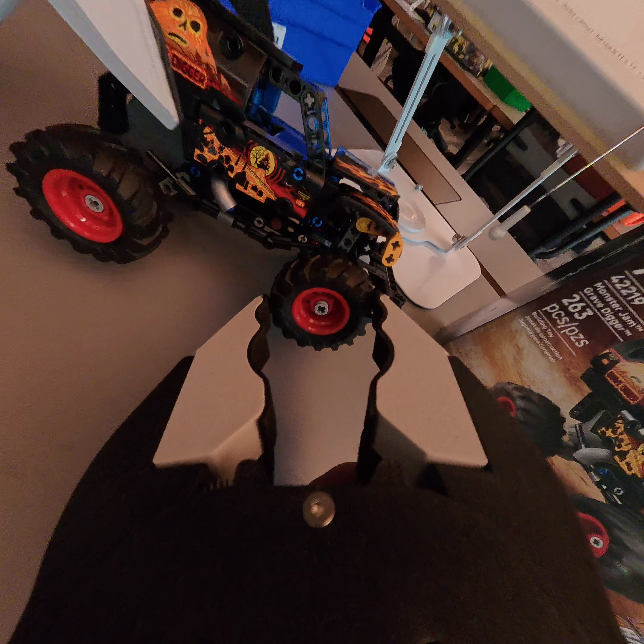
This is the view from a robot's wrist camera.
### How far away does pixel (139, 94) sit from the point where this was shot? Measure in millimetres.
Estimated at 84 mm.

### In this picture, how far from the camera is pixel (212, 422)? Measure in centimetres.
6.9 cm from the camera.

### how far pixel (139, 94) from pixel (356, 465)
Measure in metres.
Somewhere around 0.198 m.

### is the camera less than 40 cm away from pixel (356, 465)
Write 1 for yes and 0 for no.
1

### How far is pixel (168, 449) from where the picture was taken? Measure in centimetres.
Somewhere near 6.3 cm.

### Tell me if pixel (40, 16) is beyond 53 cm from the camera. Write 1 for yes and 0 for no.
0

